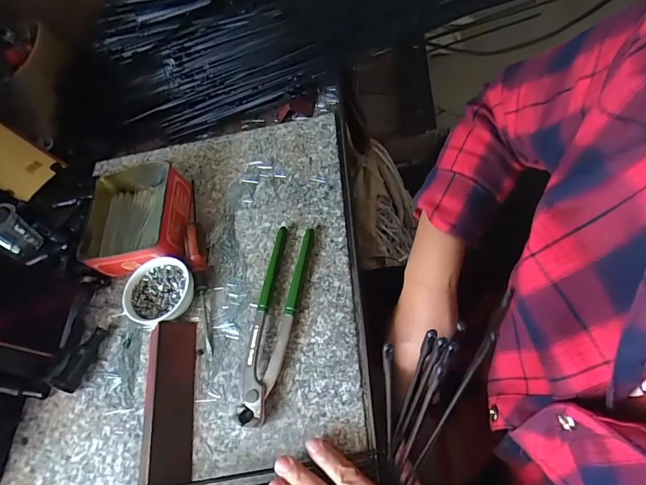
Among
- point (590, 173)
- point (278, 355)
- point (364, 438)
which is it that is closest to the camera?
point (590, 173)

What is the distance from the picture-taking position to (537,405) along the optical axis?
0.955 feet

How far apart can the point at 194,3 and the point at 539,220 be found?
0.58 metres

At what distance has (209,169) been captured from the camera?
1.730 feet

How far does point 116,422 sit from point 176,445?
77 mm

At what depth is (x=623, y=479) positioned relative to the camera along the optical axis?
21.7 cm

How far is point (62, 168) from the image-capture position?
56.2cm

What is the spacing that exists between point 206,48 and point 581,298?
580 mm

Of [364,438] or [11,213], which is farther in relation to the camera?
[11,213]

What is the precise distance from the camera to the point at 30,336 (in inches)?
17.58

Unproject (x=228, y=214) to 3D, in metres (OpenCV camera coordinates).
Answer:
(-0.113, -0.034, 0.480)

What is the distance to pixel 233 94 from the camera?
0.57m

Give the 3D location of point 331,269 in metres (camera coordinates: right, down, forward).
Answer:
(0.009, 0.028, 0.413)

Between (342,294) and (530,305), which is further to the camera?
(342,294)

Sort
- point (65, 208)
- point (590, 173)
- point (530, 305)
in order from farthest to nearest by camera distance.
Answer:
point (65, 208) > point (530, 305) > point (590, 173)

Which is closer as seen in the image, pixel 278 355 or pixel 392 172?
pixel 278 355

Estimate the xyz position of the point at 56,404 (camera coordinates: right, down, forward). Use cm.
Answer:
(-27.2, 16.6, 41.8)

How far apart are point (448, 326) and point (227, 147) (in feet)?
1.21

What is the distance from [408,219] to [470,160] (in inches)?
25.00

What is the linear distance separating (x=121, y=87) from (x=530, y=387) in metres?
0.68

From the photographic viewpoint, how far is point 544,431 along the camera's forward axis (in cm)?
26.7

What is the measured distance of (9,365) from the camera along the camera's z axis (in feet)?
1.33

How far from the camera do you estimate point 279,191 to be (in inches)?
18.96
